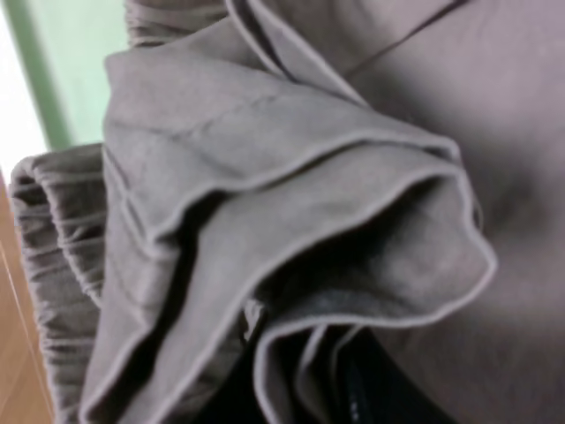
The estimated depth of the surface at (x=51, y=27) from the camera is 25.5 centimeters.
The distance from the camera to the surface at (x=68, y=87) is 25.5 centimeters.
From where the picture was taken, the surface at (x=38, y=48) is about 25.7 centimeters away.
